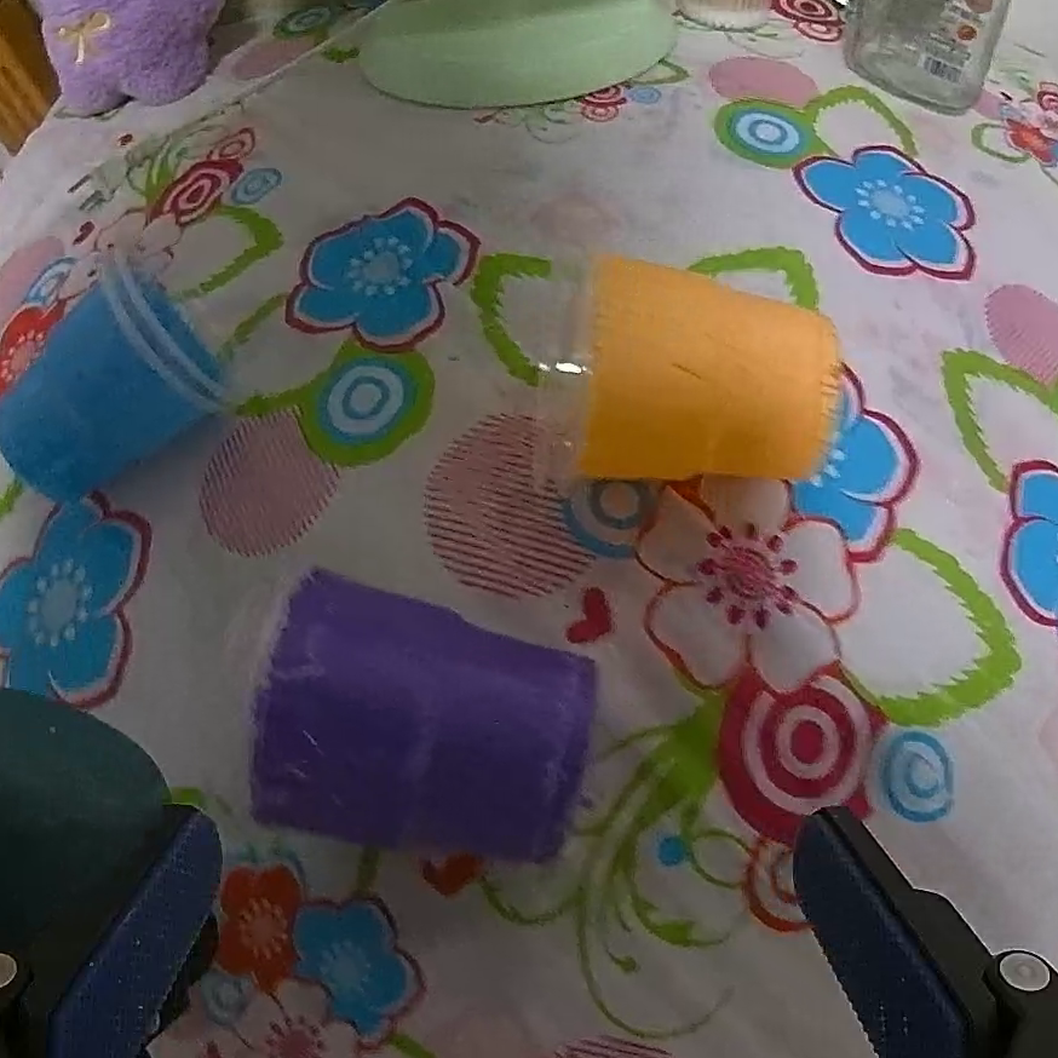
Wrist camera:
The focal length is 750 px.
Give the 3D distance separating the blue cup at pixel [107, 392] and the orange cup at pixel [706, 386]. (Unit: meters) Around 0.183 meters.
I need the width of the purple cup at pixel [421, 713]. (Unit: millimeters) Looks like 71 millimeters.
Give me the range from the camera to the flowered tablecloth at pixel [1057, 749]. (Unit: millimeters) It's roughly 185 millimeters from the lens.
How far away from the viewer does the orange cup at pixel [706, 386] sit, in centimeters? Roughly 17.8 centimeters.
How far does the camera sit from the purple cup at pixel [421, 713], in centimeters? Approximately 15.3 centimeters.
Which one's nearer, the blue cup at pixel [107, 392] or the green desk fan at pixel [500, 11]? Going with the blue cup.
